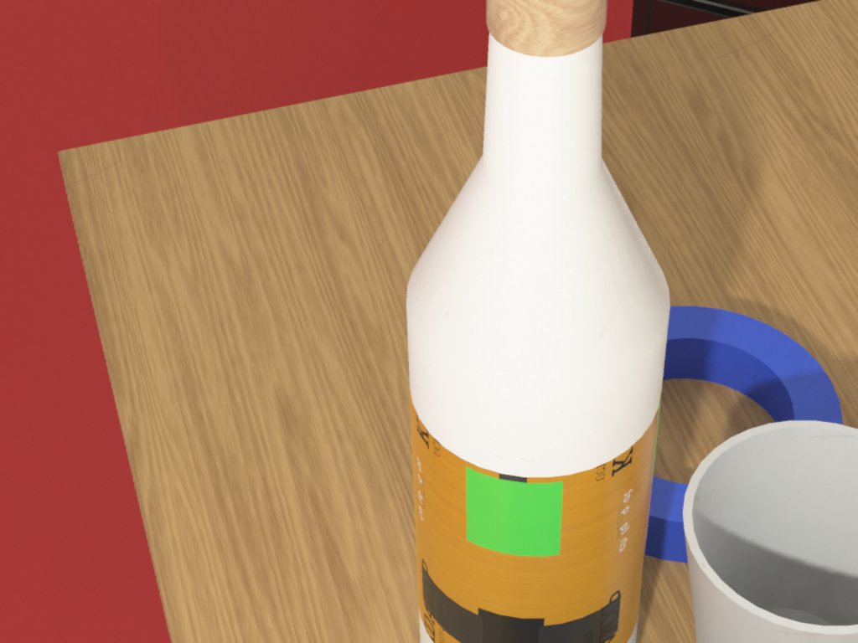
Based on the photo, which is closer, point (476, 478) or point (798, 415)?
point (476, 478)

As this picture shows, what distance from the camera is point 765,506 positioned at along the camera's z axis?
0.650m

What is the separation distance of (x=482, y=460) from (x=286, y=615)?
0.583 feet

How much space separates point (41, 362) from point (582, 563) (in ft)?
4.098

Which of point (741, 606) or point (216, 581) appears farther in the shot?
point (216, 581)

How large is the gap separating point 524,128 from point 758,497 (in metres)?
0.221

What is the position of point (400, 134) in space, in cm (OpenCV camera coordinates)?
(-1.3, -8.8, 87.9)

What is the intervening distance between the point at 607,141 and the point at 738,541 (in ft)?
0.891

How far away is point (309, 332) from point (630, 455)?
26.7cm

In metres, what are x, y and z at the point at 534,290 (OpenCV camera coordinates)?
(0.028, -0.008, 0.502)

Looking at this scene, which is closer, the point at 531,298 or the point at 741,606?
the point at 531,298

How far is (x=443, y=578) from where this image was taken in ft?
1.956

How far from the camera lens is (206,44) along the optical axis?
2.087m

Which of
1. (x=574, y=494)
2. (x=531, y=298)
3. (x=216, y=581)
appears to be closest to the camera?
(x=531, y=298)

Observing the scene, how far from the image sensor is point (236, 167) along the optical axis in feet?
2.837

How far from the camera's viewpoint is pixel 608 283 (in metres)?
0.507

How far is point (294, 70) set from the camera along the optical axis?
205.1cm

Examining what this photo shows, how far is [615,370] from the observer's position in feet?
1.694

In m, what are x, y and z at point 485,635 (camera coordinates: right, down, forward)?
(0.018, 0.101, 0.601)

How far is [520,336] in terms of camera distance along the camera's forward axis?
1.665 ft

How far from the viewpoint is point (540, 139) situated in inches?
18.81

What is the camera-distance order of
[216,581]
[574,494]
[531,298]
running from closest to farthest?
[531,298]
[574,494]
[216,581]
